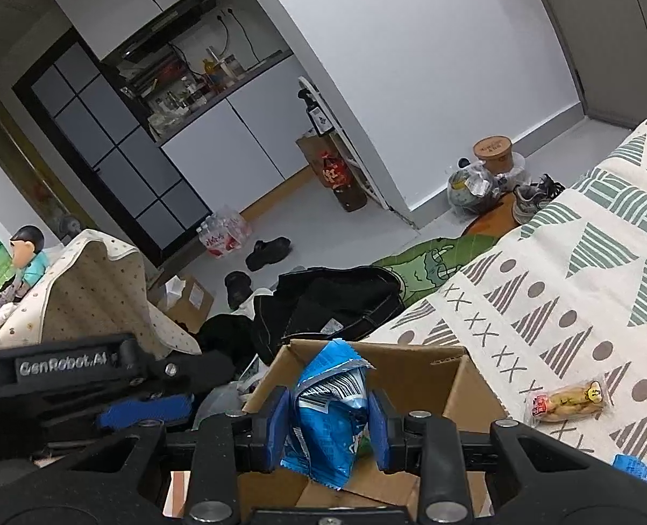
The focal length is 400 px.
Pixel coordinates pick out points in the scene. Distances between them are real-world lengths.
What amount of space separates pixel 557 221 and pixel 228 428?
0.387 m

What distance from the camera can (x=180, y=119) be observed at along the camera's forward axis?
84.35 inches

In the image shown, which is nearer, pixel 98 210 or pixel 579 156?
pixel 579 156

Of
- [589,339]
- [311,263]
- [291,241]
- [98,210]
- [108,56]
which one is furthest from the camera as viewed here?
[98,210]

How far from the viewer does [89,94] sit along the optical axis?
2334 mm

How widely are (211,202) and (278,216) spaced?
479 mm

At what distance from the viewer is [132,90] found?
235.6cm

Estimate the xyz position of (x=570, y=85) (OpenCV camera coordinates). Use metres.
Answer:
(0.975, -0.733, 1.271)

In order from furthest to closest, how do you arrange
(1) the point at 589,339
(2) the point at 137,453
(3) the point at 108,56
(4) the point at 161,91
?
1. (4) the point at 161,91
2. (3) the point at 108,56
3. (1) the point at 589,339
4. (2) the point at 137,453

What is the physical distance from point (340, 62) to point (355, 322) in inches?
30.78

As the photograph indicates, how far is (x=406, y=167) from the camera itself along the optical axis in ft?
4.275

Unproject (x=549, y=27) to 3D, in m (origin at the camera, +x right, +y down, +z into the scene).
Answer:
(0.848, -0.922, 1.159)

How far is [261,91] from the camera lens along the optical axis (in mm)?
2187

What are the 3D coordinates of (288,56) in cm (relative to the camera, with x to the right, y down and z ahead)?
(-20.8, -122.2, 214.9)

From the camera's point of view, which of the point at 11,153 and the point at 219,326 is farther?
the point at 11,153

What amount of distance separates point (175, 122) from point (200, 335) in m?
1.428

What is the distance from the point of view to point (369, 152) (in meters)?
1.352

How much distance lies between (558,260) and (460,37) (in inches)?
44.78

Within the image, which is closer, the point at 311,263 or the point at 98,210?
the point at 311,263

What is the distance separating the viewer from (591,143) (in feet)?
3.908

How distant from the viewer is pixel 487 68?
1.200 meters

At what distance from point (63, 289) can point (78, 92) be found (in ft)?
7.617

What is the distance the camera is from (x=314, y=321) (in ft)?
2.982
